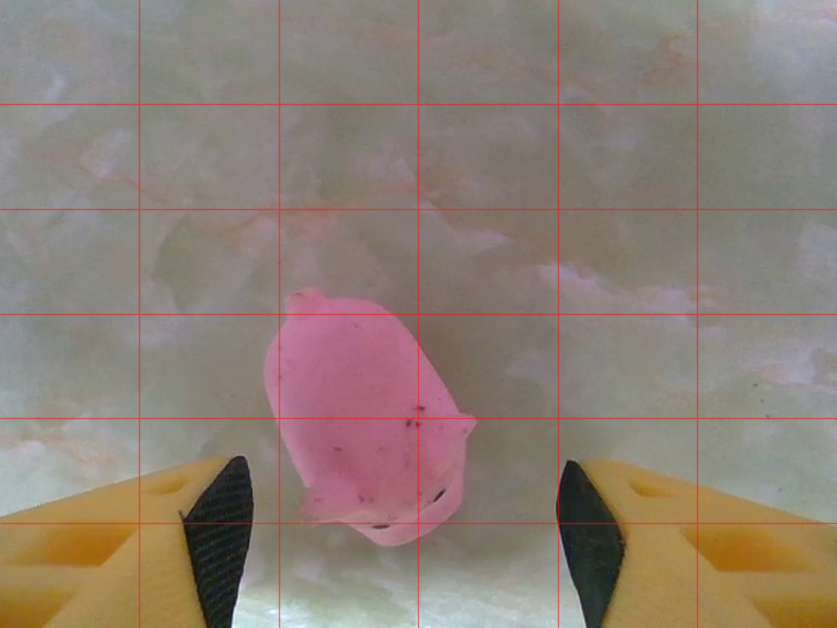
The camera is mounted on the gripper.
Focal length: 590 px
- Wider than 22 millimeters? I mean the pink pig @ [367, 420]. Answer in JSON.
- {"result": true}
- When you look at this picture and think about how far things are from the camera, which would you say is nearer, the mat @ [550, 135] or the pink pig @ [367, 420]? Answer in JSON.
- {"result": "pink pig"}
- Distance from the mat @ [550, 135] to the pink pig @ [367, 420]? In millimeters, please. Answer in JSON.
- {"result_mm": 77}
